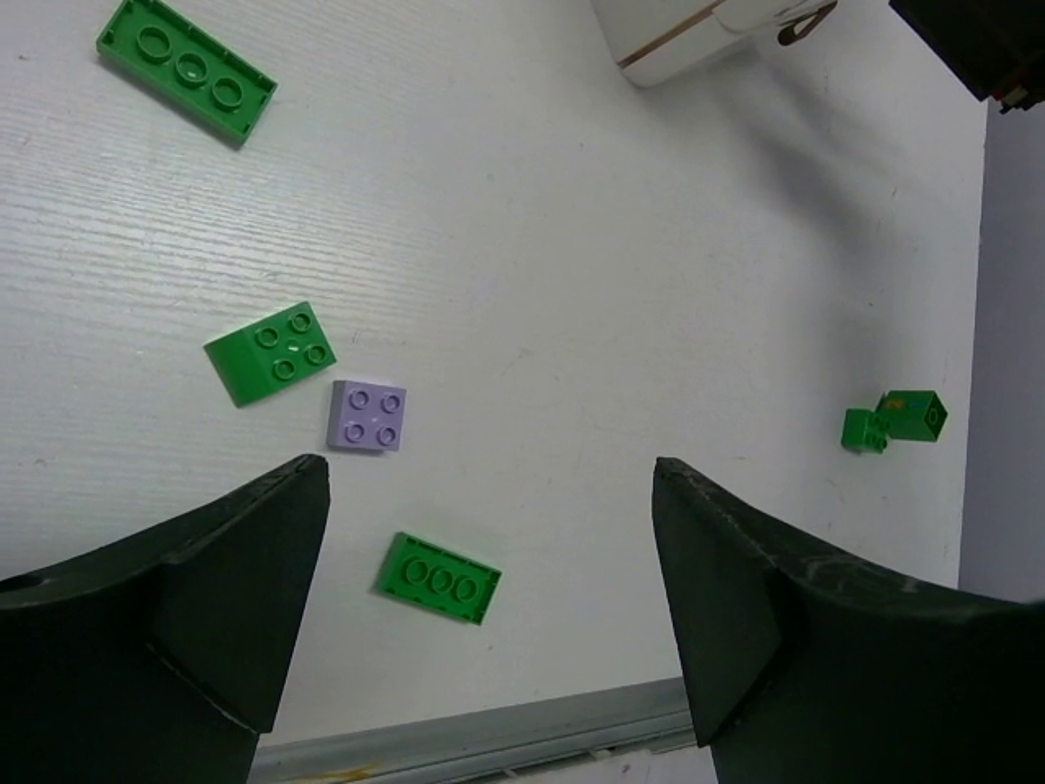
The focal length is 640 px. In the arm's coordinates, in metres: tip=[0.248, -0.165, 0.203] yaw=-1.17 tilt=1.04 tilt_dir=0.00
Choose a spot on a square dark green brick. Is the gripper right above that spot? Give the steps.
Square dark green brick: pixel (270, 355)
Spot straight below the gripper: (284, 442)
Offset right in the picture ≈ -0.011 m
Offset up in the picture ≈ 0.039 m
Picture right, in the arm's axes = (cos(yaw), sin(yaw)) = (cos(-1.17), sin(-1.17)) = (0.390, -0.921)
Picture up, in the arm's axes = (-sin(yaw), cos(yaw)) = (0.921, 0.390)
Move = offset right · picture right + offset up · picture up = -0.011 · (0.390, -0.921) + 0.039 · (0.921, 0.390) = (0.032, 0.025) m
Target = tip + move = (0.248, -0.165) + (0.032, 0.025) = (0.280, -0.140) m
Length of the move = √(0.032² + 0.025²) = 0.041 m
Lined up (within 0.02 m)? 0.041 ≥ 0.02, so no
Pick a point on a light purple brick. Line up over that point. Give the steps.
Light purple brick: pixel (364, 409)
Spot straight below the gripper: (284, 442)
Offset right in the picture ≈ 0.033 m
Offset up in the picture ≈ 0.015 m
Picture right, in the arm's axes = (cos(yaw), sin(yaw)) = (cos(-1.17), sin(-1.17)) = (0.390, -0.921)
Picture up, in the arm's axes = (-sin(yaw), cos(yaw)) = (0.921, 0.390)
Move = offset right · picture right + offset up · picture up = 0.033 · (0.390, -0.921) + 0.015 · (0.921, 0.390) = (0.027, -0.025) m
Target = tip + move = (0.248, -0.165) + (0.027, -0.025) = (0.275, -0.190) m
Length of the move = √(0.027² + (-0.025)²) = 0.037 m
Lined up before the move (within 0.02 m)? 0.037 ≥ 0.02, so no
